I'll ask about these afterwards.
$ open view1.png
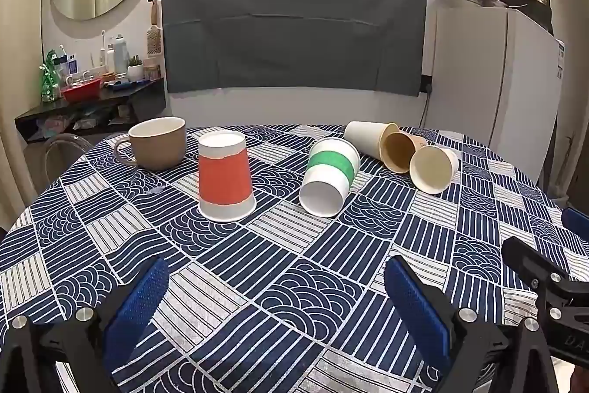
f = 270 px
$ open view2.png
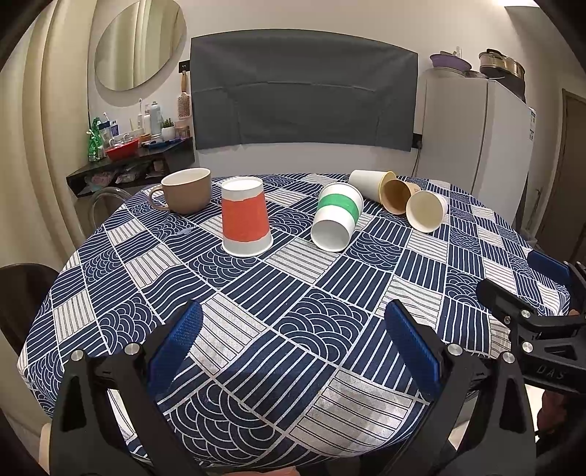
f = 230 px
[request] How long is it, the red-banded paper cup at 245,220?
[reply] 107 mm.
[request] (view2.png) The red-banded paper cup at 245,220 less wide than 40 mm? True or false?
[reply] False.
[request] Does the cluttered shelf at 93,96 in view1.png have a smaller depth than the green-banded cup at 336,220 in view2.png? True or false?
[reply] False.
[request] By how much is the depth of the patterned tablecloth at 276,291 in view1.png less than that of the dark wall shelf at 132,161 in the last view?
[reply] 512 mm.
